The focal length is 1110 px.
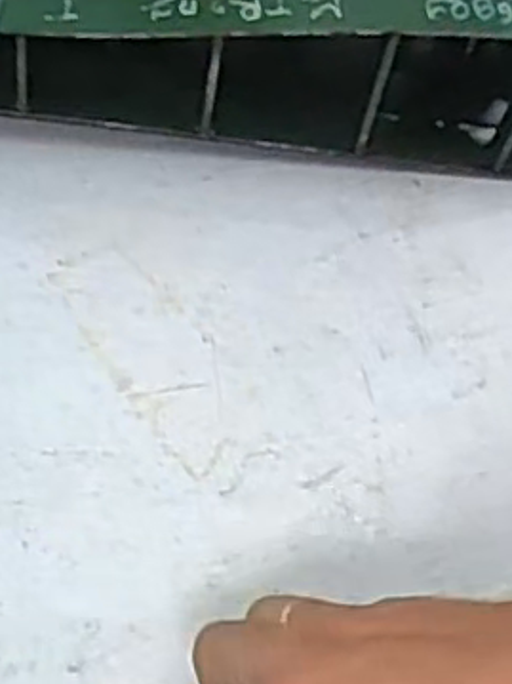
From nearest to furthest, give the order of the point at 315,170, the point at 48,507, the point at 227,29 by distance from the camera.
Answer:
the point at 48,507, the point at 227,29, the point at 315,170

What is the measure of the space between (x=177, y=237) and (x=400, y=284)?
0.349 feet

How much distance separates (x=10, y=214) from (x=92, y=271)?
0.163 feet

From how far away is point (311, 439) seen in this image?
0.470 m

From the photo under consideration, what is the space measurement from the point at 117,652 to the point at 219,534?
62 millimetres

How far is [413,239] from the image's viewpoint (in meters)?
0.538

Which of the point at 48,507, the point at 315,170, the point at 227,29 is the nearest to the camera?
the point at 48,507

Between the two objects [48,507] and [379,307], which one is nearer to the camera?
[48,507]

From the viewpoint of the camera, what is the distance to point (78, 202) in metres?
0.522

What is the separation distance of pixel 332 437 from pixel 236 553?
0.222ft

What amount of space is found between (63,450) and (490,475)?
0.177 metres

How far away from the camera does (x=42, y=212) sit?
0.515 m

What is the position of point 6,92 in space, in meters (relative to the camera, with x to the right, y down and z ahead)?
(-0.122, -0.122, 0.531)

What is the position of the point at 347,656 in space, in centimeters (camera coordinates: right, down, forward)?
(2.6, 9.2, 33.1)

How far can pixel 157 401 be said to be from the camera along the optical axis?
471 mm

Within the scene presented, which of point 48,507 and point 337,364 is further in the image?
point 337,364

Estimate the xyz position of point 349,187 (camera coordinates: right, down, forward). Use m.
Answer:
(0.046, -0.077, 0.553)

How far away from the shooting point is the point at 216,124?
0.534 metres

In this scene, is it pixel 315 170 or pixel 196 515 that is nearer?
pixel 196 515

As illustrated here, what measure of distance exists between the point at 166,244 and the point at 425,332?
0.125 metres

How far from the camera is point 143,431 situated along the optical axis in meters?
0.462

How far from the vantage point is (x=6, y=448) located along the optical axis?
1.472ft

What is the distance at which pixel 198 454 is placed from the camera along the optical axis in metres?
0.459
